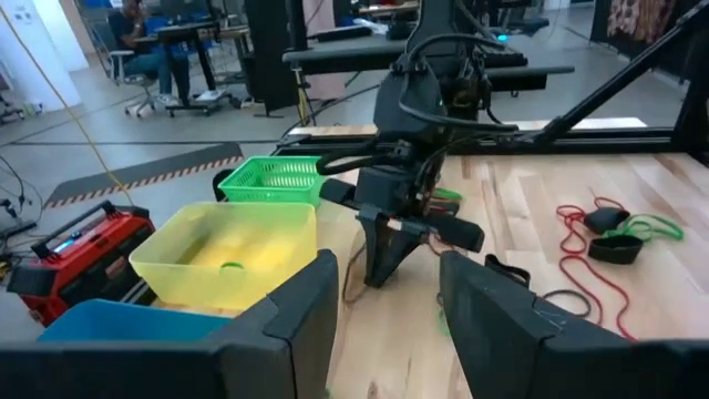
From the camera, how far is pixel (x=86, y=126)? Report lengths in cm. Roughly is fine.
The distance between the lens and pixel (x=86, y=126) is 430 centimeters.
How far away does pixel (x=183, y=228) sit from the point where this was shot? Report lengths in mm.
Seen from the camera, pixel (x=183, y=228) lies at a depth of 464 millimeters.
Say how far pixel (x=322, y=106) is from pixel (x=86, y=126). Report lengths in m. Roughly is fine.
The Euclidean distance from pixel (x=322, y=106) to pixel (x=86, y=126) measures 3.00 meters.
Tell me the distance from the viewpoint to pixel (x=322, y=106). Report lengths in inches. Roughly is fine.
Pixel (x=322, y=106) lies at roughly 143 inches from the camera.
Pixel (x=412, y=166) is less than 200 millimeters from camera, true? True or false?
false
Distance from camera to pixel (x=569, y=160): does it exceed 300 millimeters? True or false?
true
